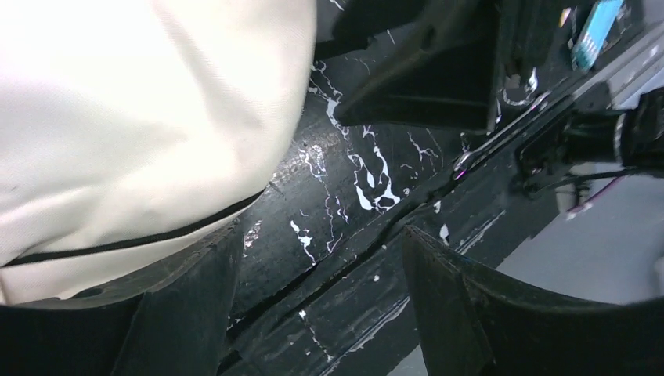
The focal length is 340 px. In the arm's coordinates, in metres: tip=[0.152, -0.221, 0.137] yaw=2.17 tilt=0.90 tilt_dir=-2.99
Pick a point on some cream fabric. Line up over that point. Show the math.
Cream fabric: at (153, 88)
Spot straight below the gripper: (247, 202)
Error right in the image ≈ -0.062 m
Error up in the image ≈ 0.067 m
Image right, in the arm's axes = (cos(yaw), sin(yaw)) = (cos(2.17), sin(2.17)) = (-0.564, 0.826)
Image up, in the arm's axes = (-sin(yaw), cos(yaw)) = (-0.826, -0.564)
Move = error right × image right + error up × image up = -0.062 × (-0.564, 0.826) + 0.067 × (-0.826, -0.564) = (-0.020, -0.089) m
New position = tip + move = (0.152, -0.221) + (-0.020, -0.089) = (0.132, -0.310) m
Length of the move = √((-0.020)² + (-0.089)²) = 0.091 m
Lined up already (within 0.02 m)? 0.091 ≥ 0.02, so no
